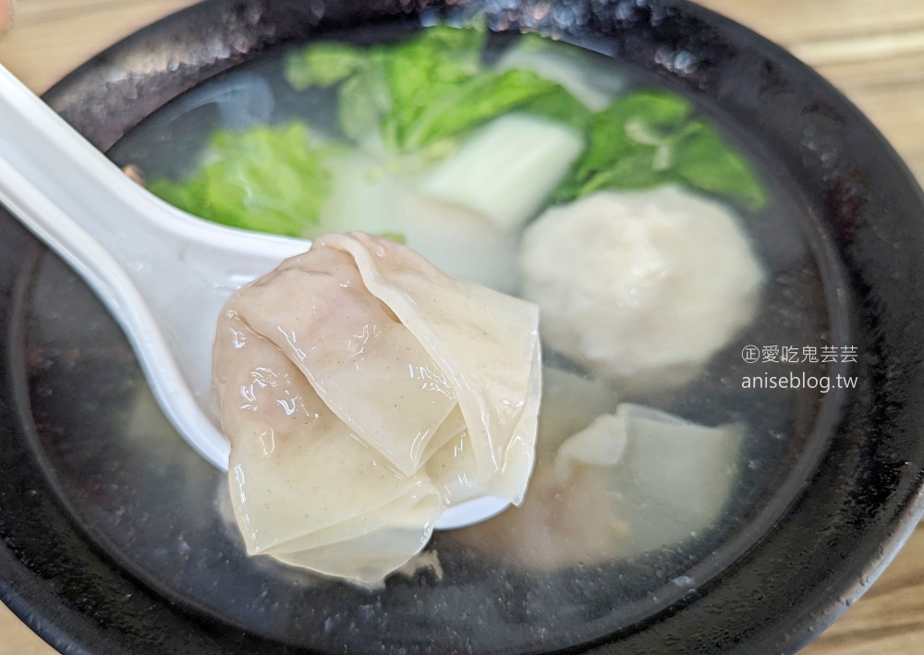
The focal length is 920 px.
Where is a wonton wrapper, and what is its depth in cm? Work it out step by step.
Pixel: (371, 402)
Edge pixels: (247, 546), (480, 288)
Apparent size = sqrt((480 - 247)^2 + (546 - 288)^2) = 348 px
True size ≈ 5.4 cm
Distance from the camera = focal length * true size / apparent size = 920 * 5.4 / 348 = 14.3 cm
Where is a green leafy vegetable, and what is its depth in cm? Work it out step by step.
Pixel: (426, 87)
Edge pixels: (287, 76), (587, 109)
Apparent size = sqrt((587 - 287)^2 + (109 - 76)^2) = 302 px
True size ≈ 6.5 cm
Distance from the camera = focal length * true size / apparent size = 920 * 6.5 / 302 = 19.8 cm
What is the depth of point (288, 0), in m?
0.20
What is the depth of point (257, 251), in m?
0.17
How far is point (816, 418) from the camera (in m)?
0.15
